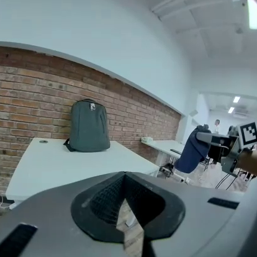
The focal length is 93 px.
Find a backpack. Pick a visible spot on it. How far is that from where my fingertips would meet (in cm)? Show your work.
Where the fingertips would meet: pixel (128, 170), depth ~ 11.0 cm
Backpack: pixel (89, 127), depth ~ 61.6 cm
Forward = object depth - fingertip depth = 61.6 - 11.0 = 50.6 cm
Right of the fingertips ~ -23.4 cm
Down from the fingertips ~ -5.1 cm
Total distance = sqrt(forward**2 + right**2 + down**2) = sqrt(50.6**2 + (-23.4)**2 + (-5.1)**2) = 56.0 cm
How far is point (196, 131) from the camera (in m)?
0.265
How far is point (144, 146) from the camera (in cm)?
143.5
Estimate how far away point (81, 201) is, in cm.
5.1
